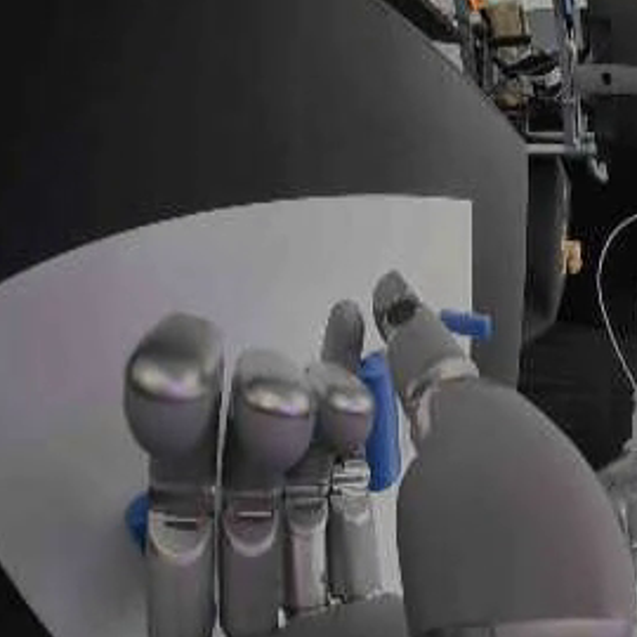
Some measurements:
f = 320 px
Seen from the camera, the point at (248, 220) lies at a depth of 13 cm.
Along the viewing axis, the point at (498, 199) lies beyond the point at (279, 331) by 27 cm.
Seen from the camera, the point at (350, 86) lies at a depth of 17 cm.
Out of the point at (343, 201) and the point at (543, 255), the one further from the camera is the point at (543, 255).
